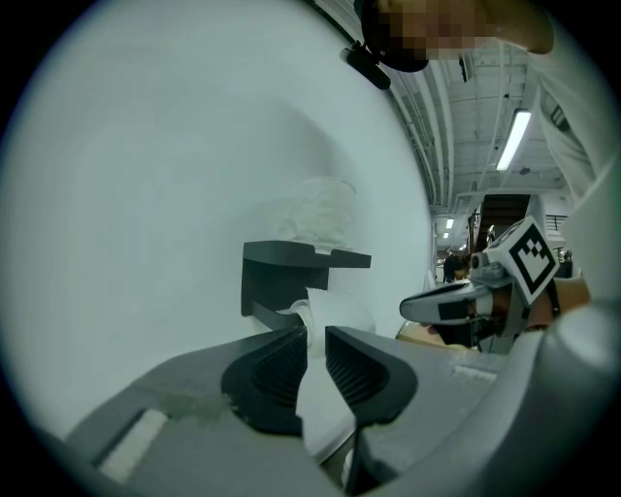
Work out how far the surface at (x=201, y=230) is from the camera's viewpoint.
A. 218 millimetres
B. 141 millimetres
B. 141 millimetres
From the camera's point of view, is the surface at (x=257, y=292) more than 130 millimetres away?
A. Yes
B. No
A. Yes
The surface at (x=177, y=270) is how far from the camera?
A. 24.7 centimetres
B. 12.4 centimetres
B. 12.4 centimetres
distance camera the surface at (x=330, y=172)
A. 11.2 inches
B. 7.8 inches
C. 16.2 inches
A. 11.2 inches
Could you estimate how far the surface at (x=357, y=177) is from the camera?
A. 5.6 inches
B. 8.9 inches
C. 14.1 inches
C. 14.1 inches
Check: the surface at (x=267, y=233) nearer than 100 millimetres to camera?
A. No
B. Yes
A. No
